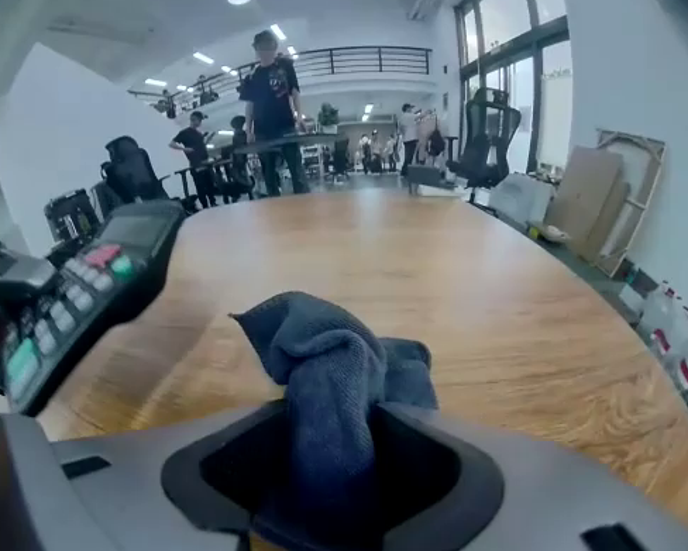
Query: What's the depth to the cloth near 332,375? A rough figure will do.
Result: 9 cm.
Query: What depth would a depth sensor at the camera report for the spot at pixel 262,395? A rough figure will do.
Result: 13 cm.
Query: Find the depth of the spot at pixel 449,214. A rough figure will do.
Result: 48 cm.
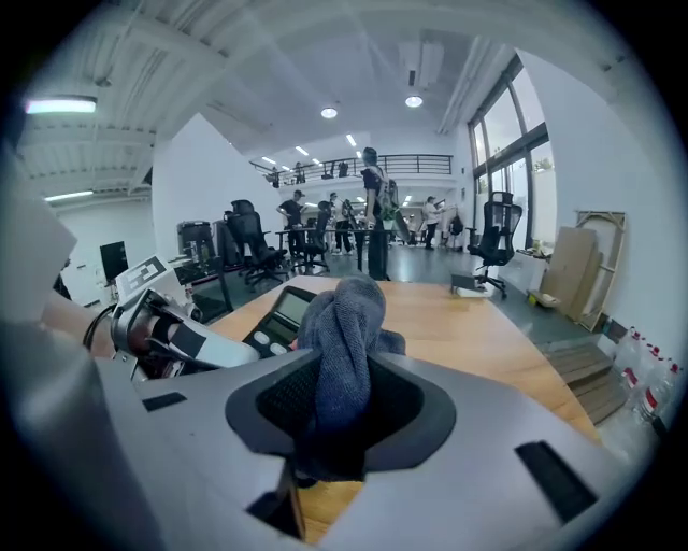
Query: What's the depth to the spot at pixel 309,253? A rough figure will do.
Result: 269 cm.
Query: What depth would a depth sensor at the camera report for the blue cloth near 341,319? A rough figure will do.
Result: 10 cm.
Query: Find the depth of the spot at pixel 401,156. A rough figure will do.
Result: 515 cm.
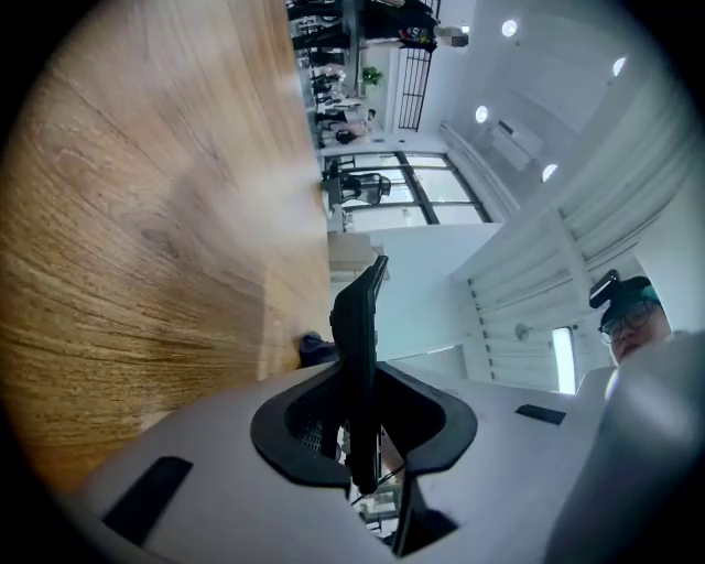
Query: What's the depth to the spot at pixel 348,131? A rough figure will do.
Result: 381 cm.
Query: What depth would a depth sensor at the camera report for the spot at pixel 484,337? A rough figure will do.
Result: 240 cm.
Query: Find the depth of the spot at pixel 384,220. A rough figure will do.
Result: 374 cm.
